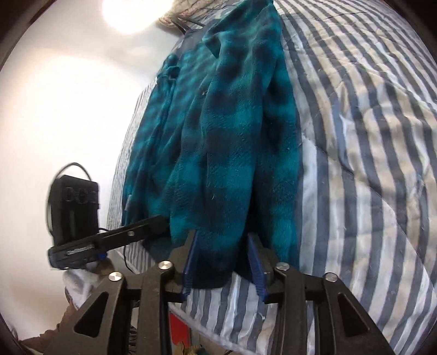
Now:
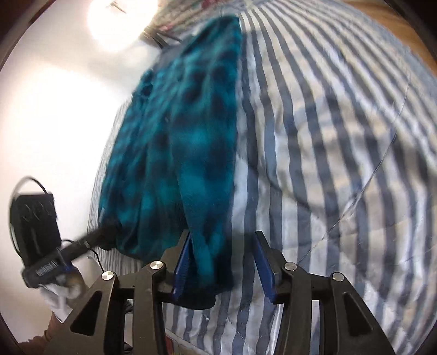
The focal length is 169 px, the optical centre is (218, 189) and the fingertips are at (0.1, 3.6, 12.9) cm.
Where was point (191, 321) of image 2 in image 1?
[242, 321]
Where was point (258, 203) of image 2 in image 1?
[330, 187]
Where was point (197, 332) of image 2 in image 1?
[248, 332]
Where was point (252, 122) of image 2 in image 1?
[313, 102]
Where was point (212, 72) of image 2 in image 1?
[253, 48]
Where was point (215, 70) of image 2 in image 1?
[256, 47]
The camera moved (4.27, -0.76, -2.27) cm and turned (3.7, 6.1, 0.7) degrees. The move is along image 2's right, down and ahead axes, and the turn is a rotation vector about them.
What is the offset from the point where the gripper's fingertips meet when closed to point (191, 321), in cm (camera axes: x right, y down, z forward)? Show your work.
Same point in image 1: (242, 321)
Lens distortion: too large to triangulate
Estimated depth ~ 14.7 cm
Right of the camera ~ -3.1 cm
Down from the camera ~ 15.0 cm
Offset = (right, down, depth) - fingertips = (-3.1, 15.0, 14.7) - (0.1, 3.6, 12.9) = (-3.2, 11.4, 1.8) cm
Is that point where the fingertips would close? no
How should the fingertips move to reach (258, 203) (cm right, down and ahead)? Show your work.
Same point in image 1: (330, 187)
Lens distortion: too large to triangulate
Estimated depth ~ 14.5 cm
Right of the camera = (x - centre x) * depth / focal length = (258 - 218) * 14.5 / 169 = 3.4 cm
Down from the camera = (y - centre y) * depth / focal length = (203 - 189) * 14.5 / 169 = 1.2 cm
Offset = (right, down, depth) - fingertips = (3.4, 1.2, 14.5) - (0.1, 3.6, 12.9) = (3.3, -2.4, 1.6) cm
Is that point where the fingertips would close? no
